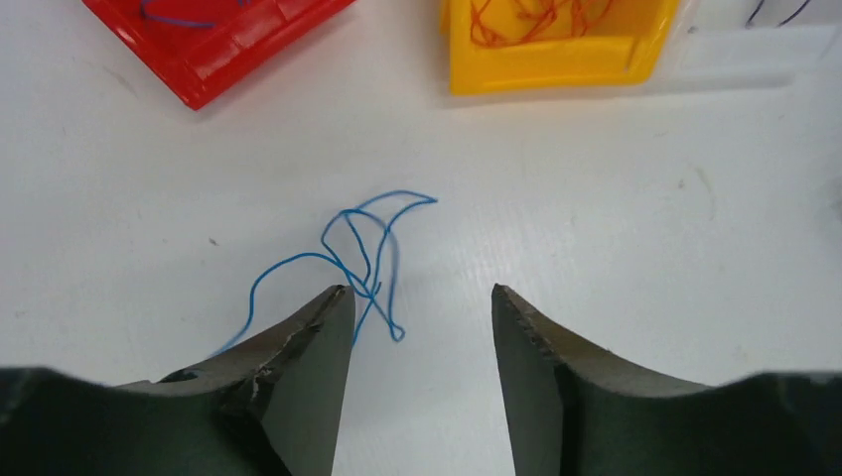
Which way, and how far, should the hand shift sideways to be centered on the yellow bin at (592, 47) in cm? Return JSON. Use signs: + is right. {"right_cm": 9.6}
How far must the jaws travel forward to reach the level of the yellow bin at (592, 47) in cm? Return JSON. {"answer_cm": 15.5}
